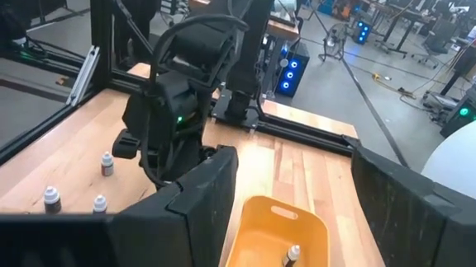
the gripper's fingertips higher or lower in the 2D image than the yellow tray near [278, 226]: Higher.
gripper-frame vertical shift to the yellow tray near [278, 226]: Down 11.6 in.
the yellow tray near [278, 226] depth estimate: 18.8 in.
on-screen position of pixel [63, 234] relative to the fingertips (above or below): Below.
